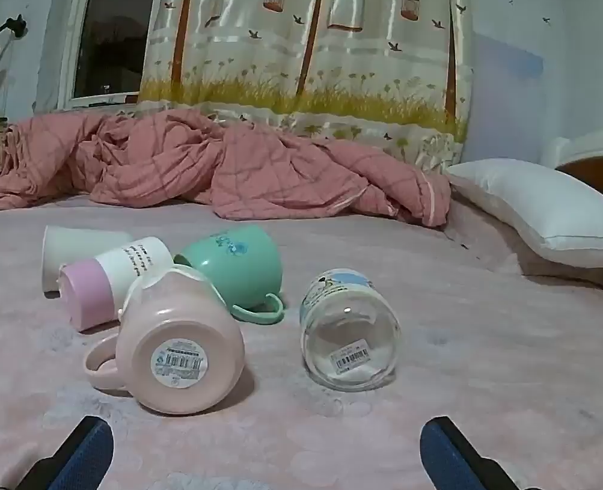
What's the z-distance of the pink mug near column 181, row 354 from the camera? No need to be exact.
roughly 21 cm
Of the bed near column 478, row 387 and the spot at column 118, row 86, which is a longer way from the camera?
the spot at column 118, row 86
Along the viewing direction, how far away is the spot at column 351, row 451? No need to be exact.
roughly 20 cm
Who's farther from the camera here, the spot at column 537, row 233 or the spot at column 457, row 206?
the spot at column 457, row 206
